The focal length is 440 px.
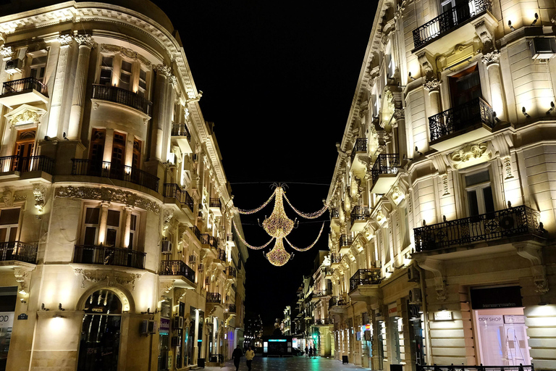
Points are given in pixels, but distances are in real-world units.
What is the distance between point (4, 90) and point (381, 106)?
2021 cm

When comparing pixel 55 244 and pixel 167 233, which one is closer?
pixel 55 244

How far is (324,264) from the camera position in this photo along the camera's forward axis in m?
63.4

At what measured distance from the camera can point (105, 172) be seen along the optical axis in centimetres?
2192

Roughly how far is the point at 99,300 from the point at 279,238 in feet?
48.7

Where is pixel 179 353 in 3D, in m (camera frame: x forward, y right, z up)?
(27.17, -6.03, -10.31)

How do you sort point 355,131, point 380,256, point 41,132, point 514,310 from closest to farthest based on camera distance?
1. point 514,310
2. point 41,132
3. point 380,256
4. point 355,131

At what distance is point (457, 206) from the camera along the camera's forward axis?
54.1ft

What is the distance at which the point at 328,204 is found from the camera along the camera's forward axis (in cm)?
5212

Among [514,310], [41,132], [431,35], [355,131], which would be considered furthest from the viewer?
[355,131]

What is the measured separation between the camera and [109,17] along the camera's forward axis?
78.4 feet

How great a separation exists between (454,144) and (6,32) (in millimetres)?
24283

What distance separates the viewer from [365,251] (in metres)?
31.4

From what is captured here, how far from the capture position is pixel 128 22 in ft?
79.7

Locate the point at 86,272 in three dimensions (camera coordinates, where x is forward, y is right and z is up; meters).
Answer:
(20.34, -8.82, -3.98)

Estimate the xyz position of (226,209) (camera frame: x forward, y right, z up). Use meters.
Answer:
(53.53, -6.27, -2.94)

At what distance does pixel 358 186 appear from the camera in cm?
3250

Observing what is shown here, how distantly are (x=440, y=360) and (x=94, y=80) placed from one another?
20.8 metres

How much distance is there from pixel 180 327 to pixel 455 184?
1844cm

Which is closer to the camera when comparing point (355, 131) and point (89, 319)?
point (89, 319)

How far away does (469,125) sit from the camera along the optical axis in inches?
619

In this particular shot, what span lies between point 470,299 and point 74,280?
16.7m

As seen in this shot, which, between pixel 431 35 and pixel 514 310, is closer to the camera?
pixel 514 310
